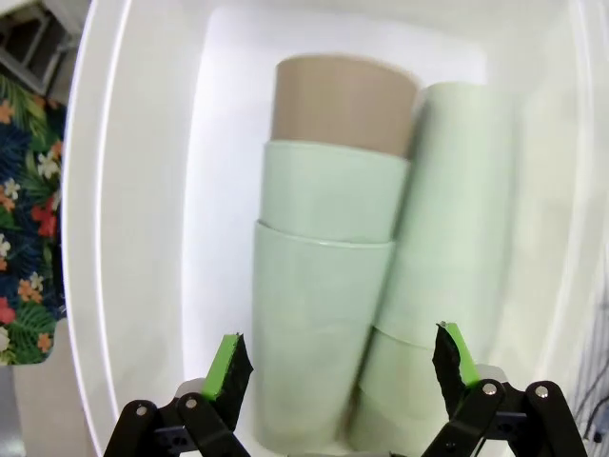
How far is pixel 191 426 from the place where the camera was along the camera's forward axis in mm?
81

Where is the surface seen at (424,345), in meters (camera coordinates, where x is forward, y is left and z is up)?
(0.174, -0.064, -0.059)

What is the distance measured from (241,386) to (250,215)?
127 millimetres

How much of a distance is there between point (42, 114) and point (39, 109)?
0.01 metres

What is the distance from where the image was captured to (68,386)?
3.670 ft

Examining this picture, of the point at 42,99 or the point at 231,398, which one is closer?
the point at 231,398

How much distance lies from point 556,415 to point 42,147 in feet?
1.85

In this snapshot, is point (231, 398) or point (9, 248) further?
point (9, 248)

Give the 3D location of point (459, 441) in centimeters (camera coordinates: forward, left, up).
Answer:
(6.8, -3.7, -5.0)

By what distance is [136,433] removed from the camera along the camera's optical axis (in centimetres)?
7.7

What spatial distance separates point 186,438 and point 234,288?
0.15 m

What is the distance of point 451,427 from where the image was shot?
0.239ft

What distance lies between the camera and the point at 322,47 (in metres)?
0.20

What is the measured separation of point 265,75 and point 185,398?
0.19 meters

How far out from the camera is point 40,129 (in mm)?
362

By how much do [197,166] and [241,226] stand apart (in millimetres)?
50

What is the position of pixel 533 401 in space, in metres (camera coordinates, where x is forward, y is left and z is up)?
(0.076, -0.065, -0.048)

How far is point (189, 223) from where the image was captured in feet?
0.73

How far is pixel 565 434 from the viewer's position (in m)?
0.06

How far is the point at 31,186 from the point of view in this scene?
1.214 ft
